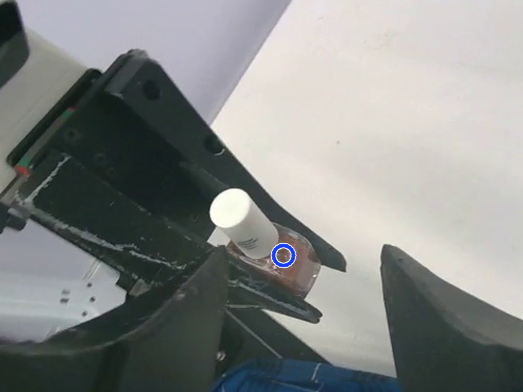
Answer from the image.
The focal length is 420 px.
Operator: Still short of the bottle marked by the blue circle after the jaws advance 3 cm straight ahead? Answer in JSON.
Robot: {"value": false}
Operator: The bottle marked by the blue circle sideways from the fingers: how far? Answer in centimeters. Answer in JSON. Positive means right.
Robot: {"right_cm": -0.9}
